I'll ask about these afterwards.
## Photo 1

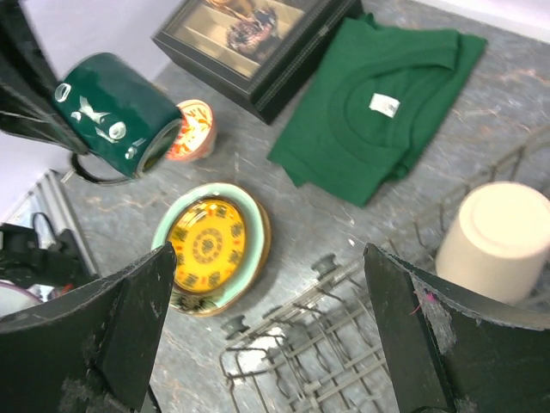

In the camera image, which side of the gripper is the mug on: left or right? Left.
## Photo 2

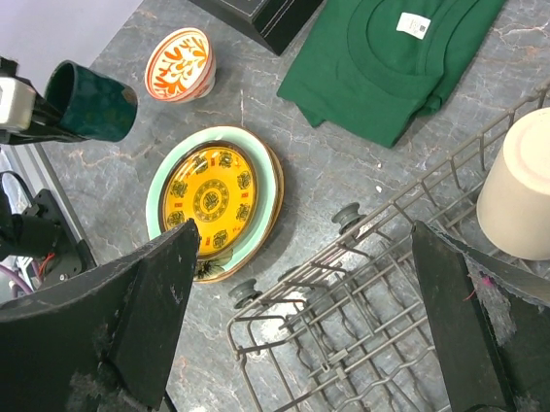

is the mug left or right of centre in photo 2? Left.
